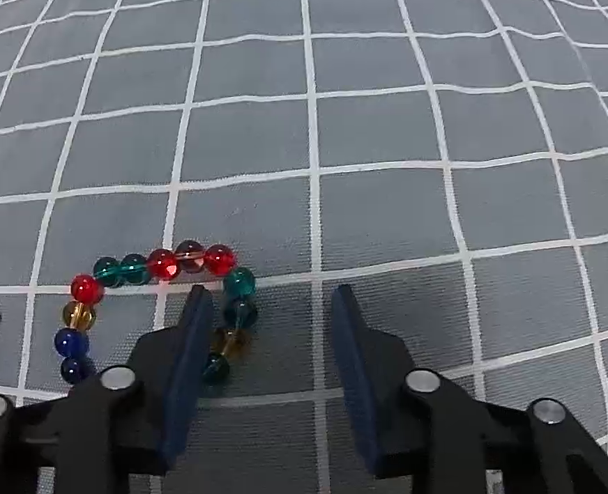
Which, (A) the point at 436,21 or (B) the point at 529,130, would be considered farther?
(A) the point at 436,21

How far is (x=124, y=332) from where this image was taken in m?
0.127

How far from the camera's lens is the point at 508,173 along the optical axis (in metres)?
0.149

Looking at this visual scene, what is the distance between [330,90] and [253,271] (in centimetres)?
8.0

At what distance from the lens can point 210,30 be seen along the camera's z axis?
0.176 meters

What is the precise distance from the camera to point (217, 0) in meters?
0.185

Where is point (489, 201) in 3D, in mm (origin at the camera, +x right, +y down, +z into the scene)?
(67, -15, 146)

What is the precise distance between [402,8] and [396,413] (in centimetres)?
18.6

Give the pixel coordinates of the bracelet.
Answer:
(160, 266)

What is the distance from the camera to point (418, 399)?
0.246 ft

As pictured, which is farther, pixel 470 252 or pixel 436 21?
pixel 436 21

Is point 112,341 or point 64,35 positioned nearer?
point 112,341

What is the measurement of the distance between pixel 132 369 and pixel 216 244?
6.0 centimetres

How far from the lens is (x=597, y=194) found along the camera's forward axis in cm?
14.7

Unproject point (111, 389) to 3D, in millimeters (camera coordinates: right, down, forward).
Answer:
(-35, 28, 72)

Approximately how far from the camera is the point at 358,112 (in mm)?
160

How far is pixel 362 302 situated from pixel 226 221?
52mm

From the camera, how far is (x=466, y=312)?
0.429ft
